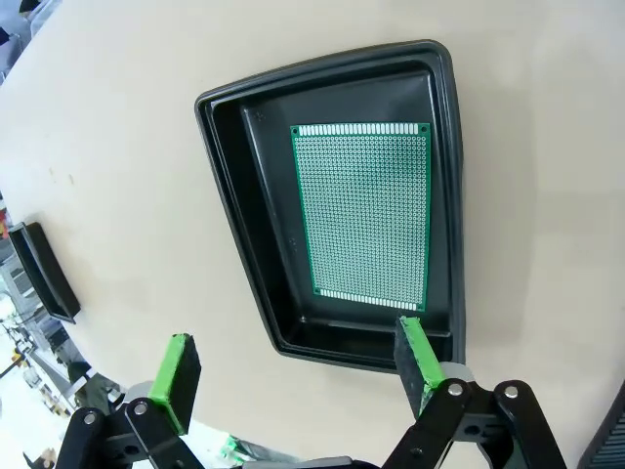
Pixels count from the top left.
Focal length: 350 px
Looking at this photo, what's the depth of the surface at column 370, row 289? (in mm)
229 mm.

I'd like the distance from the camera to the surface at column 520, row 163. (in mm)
155 mm.

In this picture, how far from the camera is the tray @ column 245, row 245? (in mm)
220 mm.

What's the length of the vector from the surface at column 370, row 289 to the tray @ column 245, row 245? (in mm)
86 mm.

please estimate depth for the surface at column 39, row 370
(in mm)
1656 mm.

